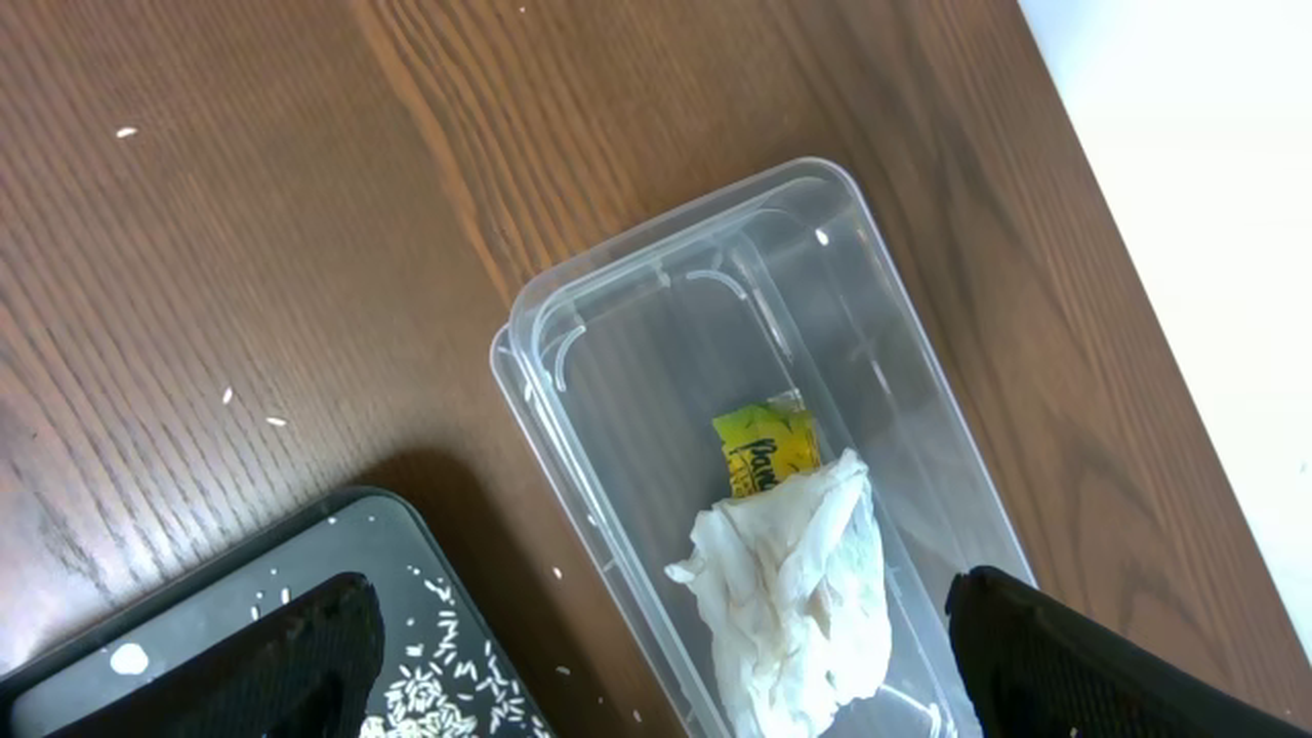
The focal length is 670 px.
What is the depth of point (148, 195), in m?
0.271
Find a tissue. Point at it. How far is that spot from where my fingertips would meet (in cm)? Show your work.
Where the fingertips would meet: at (652, 606), depth ≈ 9.5 cm
Tissue: at (782, 572), depth ≈ 29.7 cm
Ahead = object depth − fingertip depth = 29.7 − 9.5 = 20.2 cm
Right of the fingertips ≈ 5.6 cm
Down from the fingertips ≈ 5.7 cm
Total distance = √(ahead² + right² + down²) = √(20.2² + 5.6² + 5.7²) = 21.7 cm
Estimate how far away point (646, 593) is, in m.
0.319
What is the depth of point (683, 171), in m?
0.335
